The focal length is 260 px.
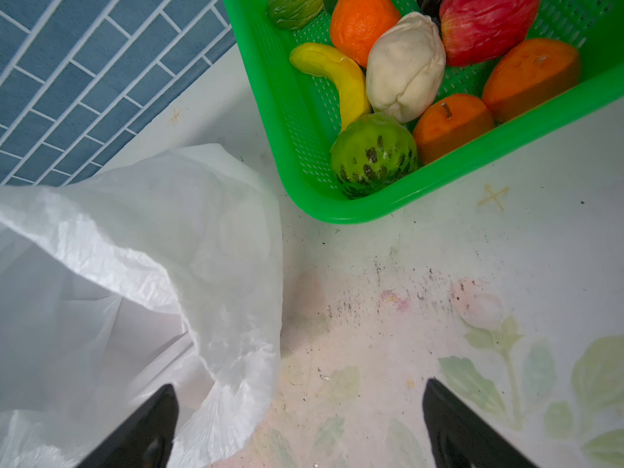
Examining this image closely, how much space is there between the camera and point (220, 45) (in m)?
0.460

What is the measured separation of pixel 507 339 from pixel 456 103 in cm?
18.8

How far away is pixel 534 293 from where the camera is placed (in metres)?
0.225

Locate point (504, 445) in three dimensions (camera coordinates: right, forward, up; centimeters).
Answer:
(4.8, 6.7, -5.0)

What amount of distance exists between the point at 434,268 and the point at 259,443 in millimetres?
260

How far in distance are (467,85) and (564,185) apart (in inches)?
4.81

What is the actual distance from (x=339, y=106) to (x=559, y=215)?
0.237 meters

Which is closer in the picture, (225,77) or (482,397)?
(482,397)

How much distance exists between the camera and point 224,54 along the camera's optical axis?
1.558 feet

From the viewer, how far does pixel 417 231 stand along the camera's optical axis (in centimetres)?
26.8

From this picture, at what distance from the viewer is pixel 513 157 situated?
25.1 cm

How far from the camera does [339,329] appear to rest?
27.7 centimetres

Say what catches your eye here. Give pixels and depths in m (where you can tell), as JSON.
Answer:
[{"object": "green mesh basket", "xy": [426, 176]}, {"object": "fruit", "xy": [401, 68], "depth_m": 0.235}]

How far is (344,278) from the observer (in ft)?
0.941

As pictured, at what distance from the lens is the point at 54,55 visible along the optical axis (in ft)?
1.261

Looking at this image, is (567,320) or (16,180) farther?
(16,180)

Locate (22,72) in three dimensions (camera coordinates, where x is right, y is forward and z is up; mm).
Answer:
(-449, 387, 234)

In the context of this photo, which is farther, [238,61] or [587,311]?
[238,61]
